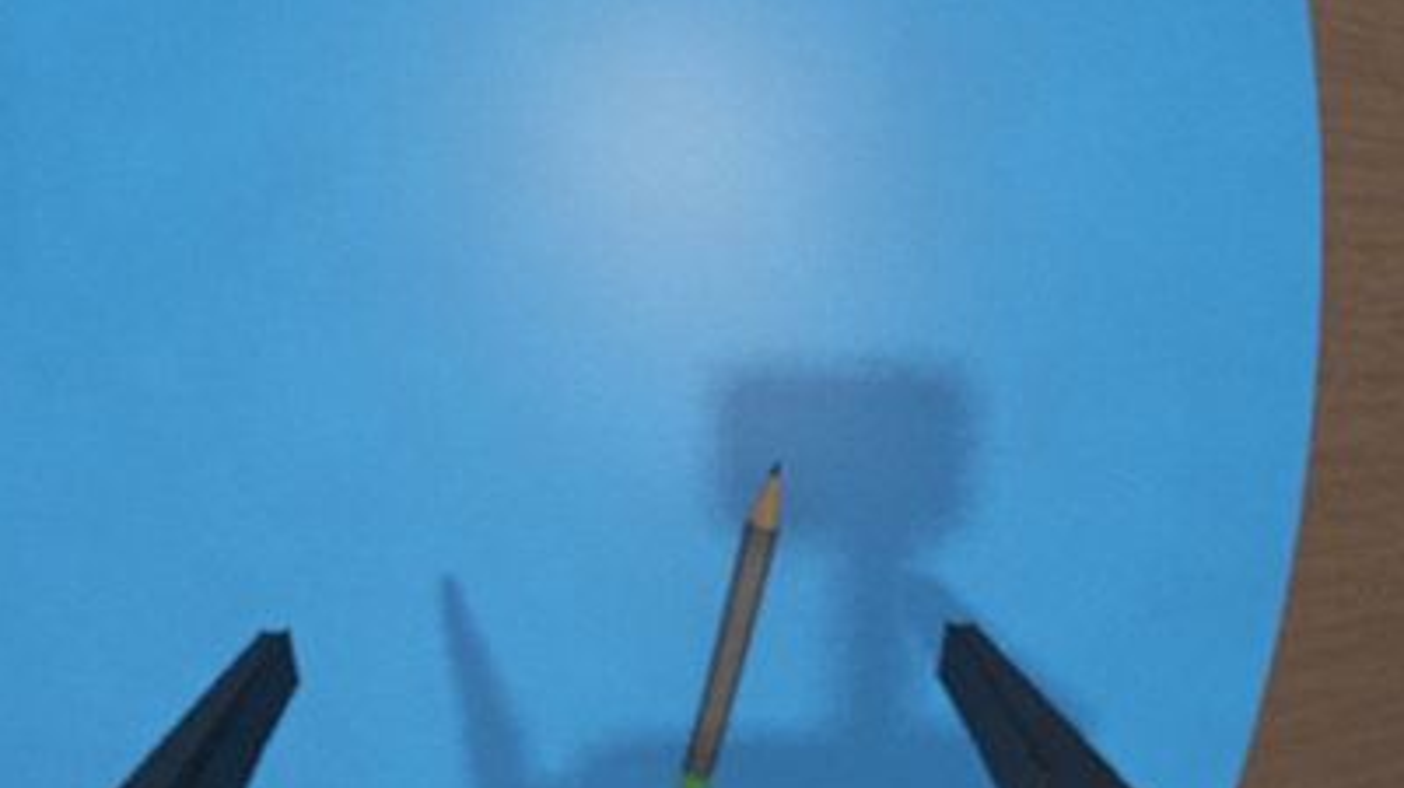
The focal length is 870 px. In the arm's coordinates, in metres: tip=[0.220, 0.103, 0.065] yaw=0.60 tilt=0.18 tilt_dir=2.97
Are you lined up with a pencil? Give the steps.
Pencil: at (733, 642)
Going straight down, the gripper lands at: (660, 514)
Offset right in the picture ≈ 0.017 m
Offset up in the picture ≈ -0.028 m
Picture right, in the arm's axes = (cos(yaw), sin(yaw)) = (cos(0.60), sin(0.60)) = (0.825, 0.565)
Picture up, in the arm's axes = (-sin(yaw), cos(yaw)) = (-0.565, 0.825)
Move = offset right × picture right + offset up × picture up = 0.017 × (0.825, 0.565) + (-0.028) × (-0.565, 0.825) = (0.030, -0.013) m
Goal = tip + move = (0.220, 0.103) + (0.030, -0.013) = (0.250, 0.090) m
Length of the move = √(0.030² + (-0.013)²) = 0.033 m
Lined up (within 0.02 m)? 0.033 ≥ 0.02, so no
